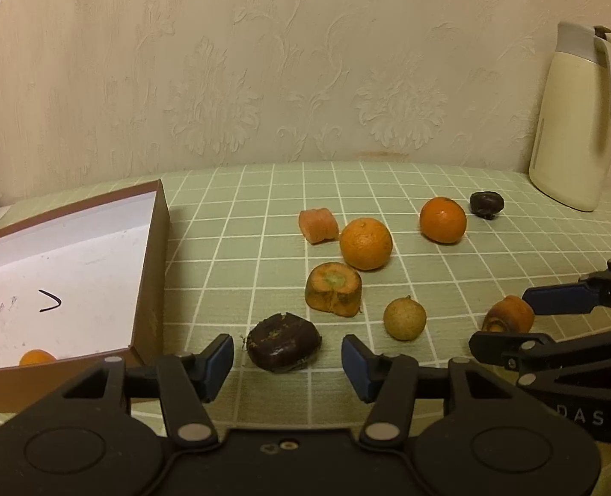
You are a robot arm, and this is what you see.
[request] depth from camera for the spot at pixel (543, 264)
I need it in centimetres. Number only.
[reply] 23.8
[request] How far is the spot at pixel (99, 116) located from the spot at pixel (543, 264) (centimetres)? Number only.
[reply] 59.4
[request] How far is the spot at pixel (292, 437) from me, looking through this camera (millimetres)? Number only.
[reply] 58
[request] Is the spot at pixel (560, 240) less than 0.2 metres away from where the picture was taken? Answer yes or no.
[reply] No
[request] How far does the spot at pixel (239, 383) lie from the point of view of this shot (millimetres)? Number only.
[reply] 160
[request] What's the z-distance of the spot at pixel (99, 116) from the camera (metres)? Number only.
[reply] 0.383
